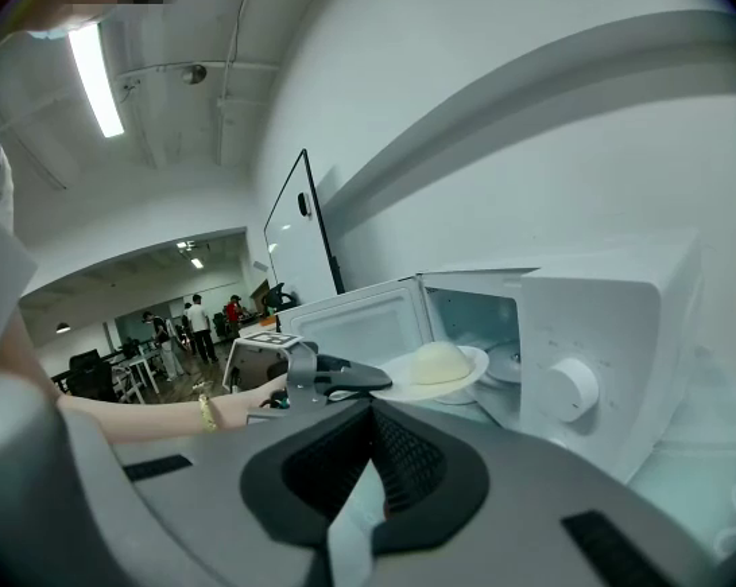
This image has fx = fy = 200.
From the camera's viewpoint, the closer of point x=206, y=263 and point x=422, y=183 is point x=422, y=183.
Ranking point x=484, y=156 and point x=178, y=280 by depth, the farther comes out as point x=178, y=280.
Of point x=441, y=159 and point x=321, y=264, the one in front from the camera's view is point x=441, y=159.
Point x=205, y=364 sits 369cm from the camera.
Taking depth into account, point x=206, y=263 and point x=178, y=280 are 85cm apart.
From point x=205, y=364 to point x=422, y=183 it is 522cm.
